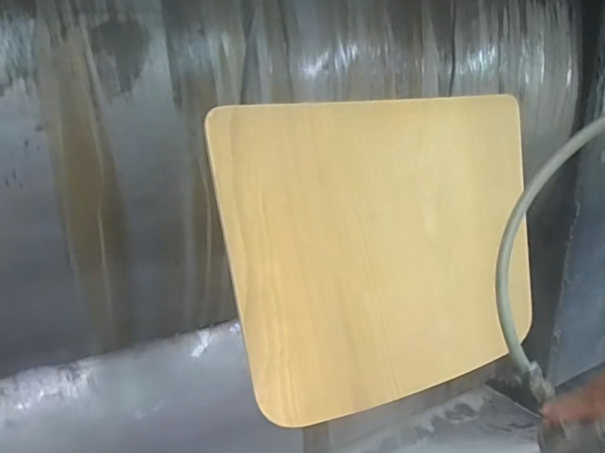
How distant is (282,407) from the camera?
1.964ft

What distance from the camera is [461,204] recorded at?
0.678 meters

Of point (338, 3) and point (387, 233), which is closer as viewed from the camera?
point (387, 233)

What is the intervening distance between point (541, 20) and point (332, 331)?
1.930 meters

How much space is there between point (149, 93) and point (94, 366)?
37.99 inches

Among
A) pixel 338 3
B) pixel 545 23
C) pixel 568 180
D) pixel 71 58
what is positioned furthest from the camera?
pixel 568 180

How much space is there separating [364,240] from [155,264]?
0.997 metres

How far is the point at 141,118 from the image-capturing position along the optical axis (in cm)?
135.1

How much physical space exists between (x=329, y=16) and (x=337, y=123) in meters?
1.036

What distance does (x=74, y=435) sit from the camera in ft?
5.905

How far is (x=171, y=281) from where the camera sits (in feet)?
5.163

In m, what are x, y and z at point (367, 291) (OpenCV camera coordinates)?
(0.089, 0.086, 0.646)

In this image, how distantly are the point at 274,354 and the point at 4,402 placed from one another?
1.445 meters

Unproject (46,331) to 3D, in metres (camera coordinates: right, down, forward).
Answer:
(-0.743, 0.327, 1.647)

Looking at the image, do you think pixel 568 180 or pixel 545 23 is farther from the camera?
pixel 568 180

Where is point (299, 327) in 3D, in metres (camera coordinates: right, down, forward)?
(0.000, 0.124, 0.608)

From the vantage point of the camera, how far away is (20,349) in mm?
1663

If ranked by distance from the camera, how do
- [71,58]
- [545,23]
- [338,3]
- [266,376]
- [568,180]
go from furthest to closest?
1. [568,180]
2. [545,23]
3. [338,3]
4. [71,58]
5. [266,376]

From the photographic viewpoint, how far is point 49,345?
1.694 meters

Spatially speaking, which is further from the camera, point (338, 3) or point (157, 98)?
point (338, 3)

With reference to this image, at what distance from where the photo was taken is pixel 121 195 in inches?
53.91

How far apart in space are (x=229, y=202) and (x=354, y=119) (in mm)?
189

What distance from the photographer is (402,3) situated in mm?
1642
